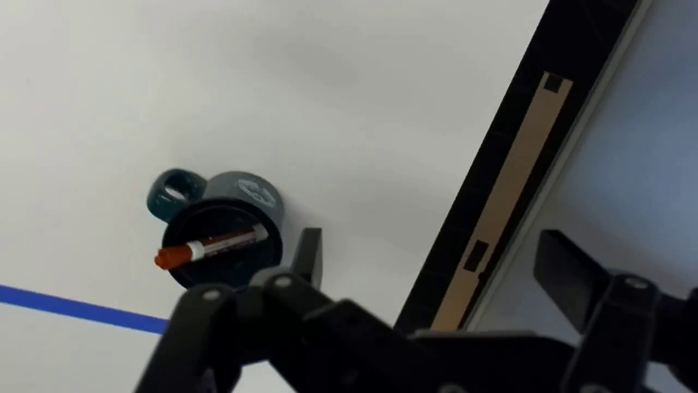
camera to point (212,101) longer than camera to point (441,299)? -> No
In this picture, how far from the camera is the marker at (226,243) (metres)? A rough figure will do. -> It's about 0.38 m away.
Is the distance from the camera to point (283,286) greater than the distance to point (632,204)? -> No
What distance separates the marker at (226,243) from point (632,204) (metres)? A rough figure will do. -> Estimated: 1.13 m.
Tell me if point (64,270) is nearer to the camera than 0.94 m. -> Yes
